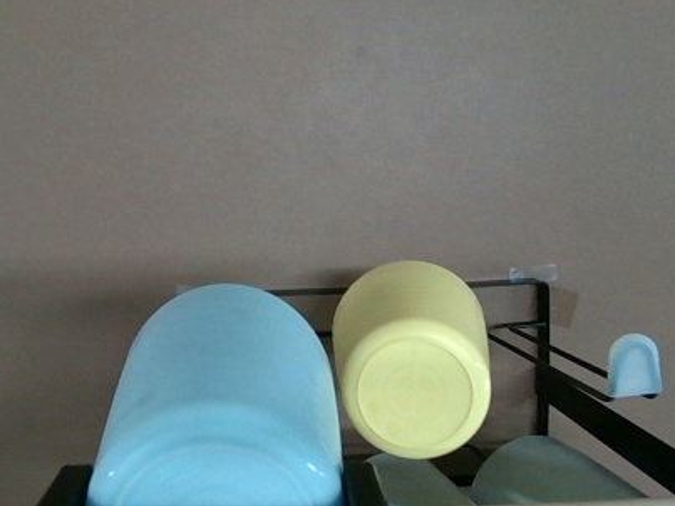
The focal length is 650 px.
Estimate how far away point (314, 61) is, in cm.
39.3
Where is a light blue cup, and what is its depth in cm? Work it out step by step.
Pixel: (215, 503)
Endpoints: (96, 462), (340, 462)
Size in the image = 340 - 96 = 244 px
True size ≈ 5.1 cm
Distance = focal length * true size / size in the image = 650 * 5.1 / 244 = 13.6 cm
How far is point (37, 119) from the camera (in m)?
0.388
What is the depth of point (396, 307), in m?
0.267
